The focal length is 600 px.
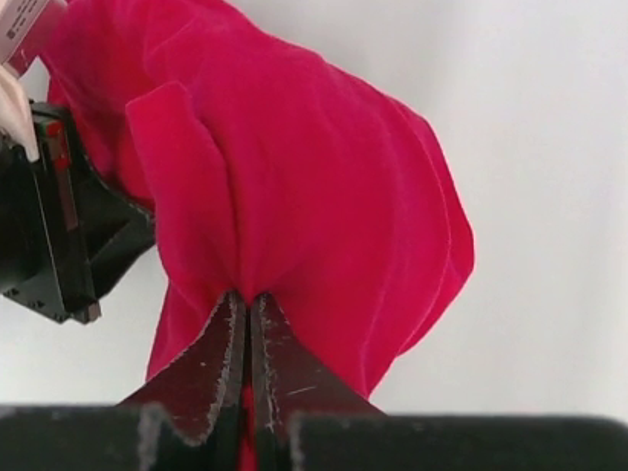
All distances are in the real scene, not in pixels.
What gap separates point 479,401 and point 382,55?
0.22m

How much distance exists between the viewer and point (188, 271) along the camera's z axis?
0.479ft

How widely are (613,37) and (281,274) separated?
322 millimetres

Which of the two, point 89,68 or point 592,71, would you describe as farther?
point 592,71

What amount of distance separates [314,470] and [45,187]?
240 millimetres

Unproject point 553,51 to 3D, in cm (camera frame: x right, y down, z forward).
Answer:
(14.5, -11.2, 37.6)

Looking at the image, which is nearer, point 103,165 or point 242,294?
point 242,294

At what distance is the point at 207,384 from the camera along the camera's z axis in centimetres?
8.6

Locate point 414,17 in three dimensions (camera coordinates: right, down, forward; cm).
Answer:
(6.1, -13.3, 37.2)

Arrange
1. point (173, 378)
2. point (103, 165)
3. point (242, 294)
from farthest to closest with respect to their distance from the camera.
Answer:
1. point (103, 165)
2. point (242, 294)
3. point (173, 378)

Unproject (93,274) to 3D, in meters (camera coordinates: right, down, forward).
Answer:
(-0.112, 0.020, 0.295)

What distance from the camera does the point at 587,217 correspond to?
378 millimetres

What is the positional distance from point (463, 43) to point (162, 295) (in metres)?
0.24

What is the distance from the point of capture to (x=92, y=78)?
246mm

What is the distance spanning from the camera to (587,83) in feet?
1.24

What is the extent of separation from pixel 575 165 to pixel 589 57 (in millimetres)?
66

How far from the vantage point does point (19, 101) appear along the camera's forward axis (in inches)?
8.85

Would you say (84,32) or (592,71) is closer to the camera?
(84,32)

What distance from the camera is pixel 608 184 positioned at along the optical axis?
379 mm

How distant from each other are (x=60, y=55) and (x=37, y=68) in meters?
0.12

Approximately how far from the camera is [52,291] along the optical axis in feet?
0.85

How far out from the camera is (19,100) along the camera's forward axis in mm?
224

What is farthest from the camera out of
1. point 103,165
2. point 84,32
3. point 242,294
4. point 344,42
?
point 344,42
